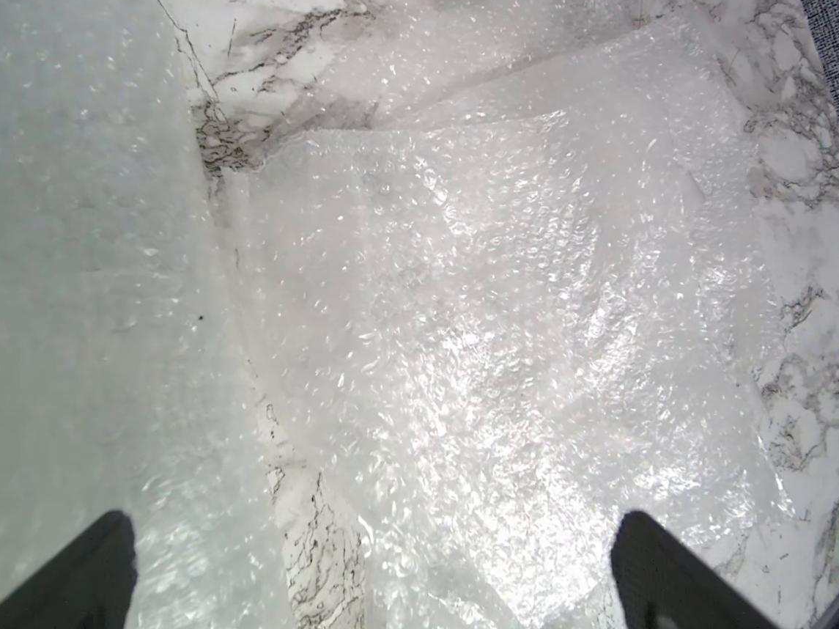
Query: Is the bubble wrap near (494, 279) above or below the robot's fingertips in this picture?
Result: Above
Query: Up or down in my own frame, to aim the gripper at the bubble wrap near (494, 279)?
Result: Down
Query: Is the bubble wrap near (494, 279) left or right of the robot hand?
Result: right
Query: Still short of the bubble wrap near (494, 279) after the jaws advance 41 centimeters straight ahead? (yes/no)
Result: No
